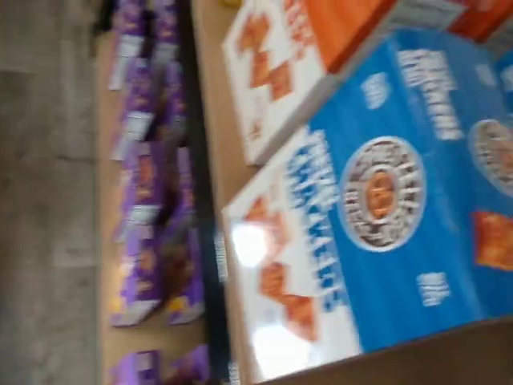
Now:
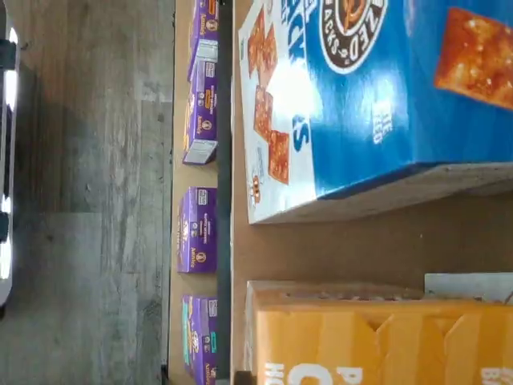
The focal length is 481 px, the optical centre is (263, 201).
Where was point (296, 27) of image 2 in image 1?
[316, 213]
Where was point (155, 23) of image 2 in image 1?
[76, 191]
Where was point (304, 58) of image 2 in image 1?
[330, 236]
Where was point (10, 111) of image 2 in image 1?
out of view
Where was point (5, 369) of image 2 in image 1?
out of view
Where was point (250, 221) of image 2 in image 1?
[259, 381]
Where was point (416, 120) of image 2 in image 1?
[472, 288]
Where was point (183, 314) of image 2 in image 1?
out of view
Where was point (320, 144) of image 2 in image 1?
[361, 306]
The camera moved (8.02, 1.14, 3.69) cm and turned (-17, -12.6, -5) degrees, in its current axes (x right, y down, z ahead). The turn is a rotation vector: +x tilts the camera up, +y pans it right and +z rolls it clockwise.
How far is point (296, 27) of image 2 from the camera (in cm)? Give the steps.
Match in image 1: (316, 213)
Lens distortion: small
With the camera's turn undone = (316, 213) rotated by (17, 12.6, 5) degrees = (438, 73)
Shift in x = 438 - 296 = 142 px
Pixels from centre = 438 - 263 = 175 px
Depth = (focal length × move right - pixels from centre × move ahead) / shift = (481 × 8.02 - 175 × 3.69) / 142 = (3857.62 - 645.75) / 142 = 3211.87 / 142 = 22.6 cm
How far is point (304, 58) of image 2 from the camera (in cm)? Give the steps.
Match in image 1: (330, 236)
Lens distortion: small
With the camera's turn undone = (330, 236) rotated by (17, 12.6, 5) degrees = (449, 100)
Shift in x = 449 - 304 = 145 px
Pixels from centre = 449 - 263 = 186 px
Depth = (focal length × move right - pixels from centre × move ahead) / shift = (481 × 8.02 - 186 × 3.69) / 145 = (3857.62 - 686.34) / 145 = 3171.28 / 145 = 21.9 cm
